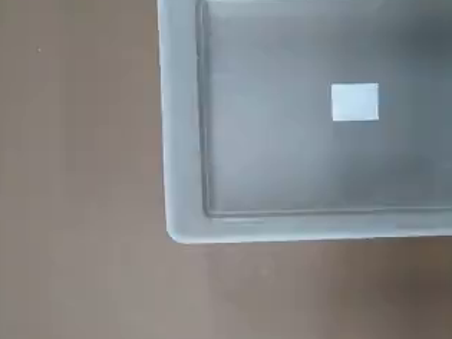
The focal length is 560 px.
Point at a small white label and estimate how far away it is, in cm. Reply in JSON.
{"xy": [353, 102], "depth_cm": 55.2}
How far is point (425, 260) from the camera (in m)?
0.559
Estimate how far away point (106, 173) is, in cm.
55.3
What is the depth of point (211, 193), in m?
0.558
